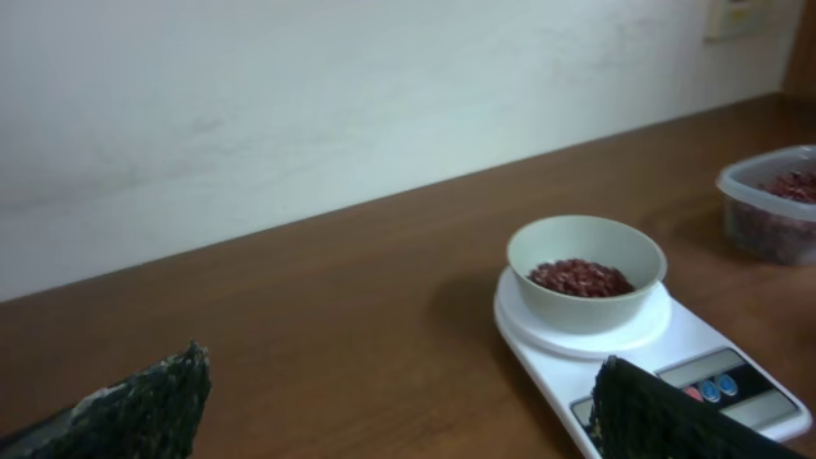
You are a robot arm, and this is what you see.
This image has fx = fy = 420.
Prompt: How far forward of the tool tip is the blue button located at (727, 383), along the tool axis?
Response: 0.147 metres

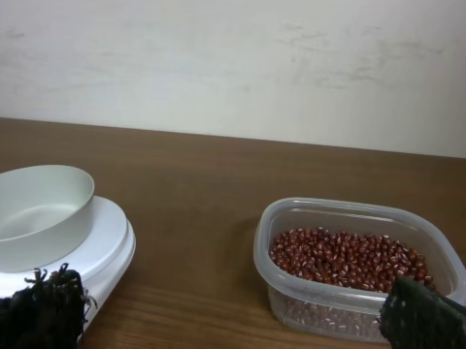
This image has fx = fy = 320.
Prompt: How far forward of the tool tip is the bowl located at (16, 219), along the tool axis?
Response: 0.197 metres

